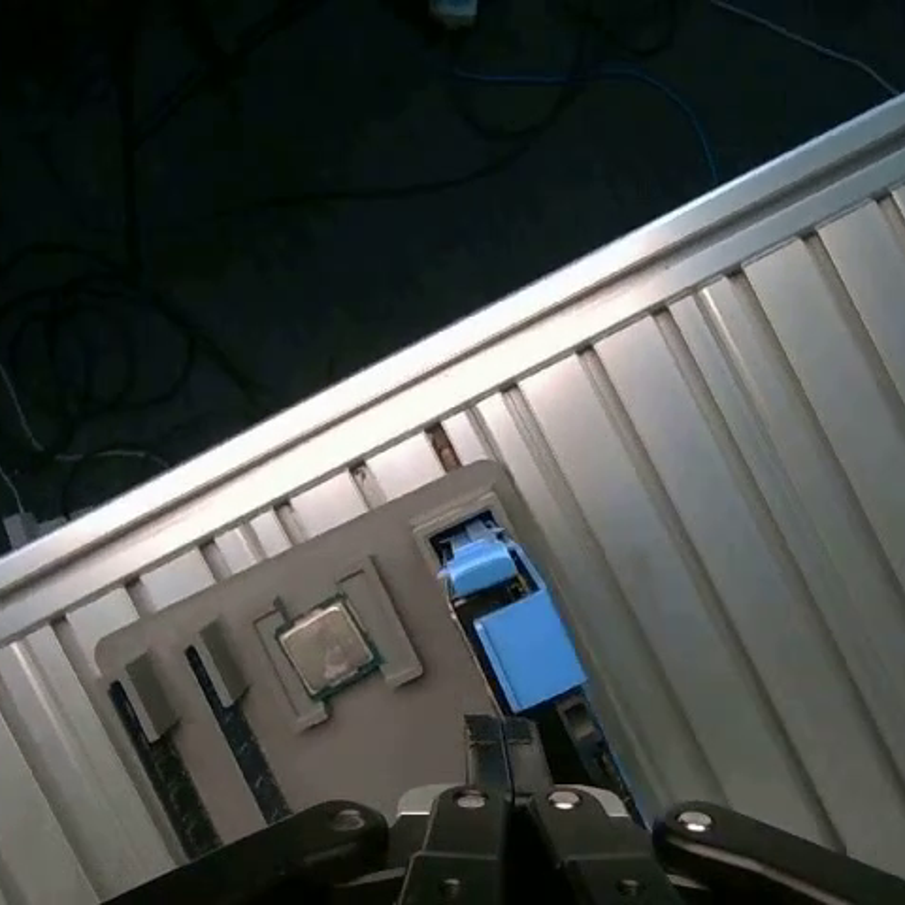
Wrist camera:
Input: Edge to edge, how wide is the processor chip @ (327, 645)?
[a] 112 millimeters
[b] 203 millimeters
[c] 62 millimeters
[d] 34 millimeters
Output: d
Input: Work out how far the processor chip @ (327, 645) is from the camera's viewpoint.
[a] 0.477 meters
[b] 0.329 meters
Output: b
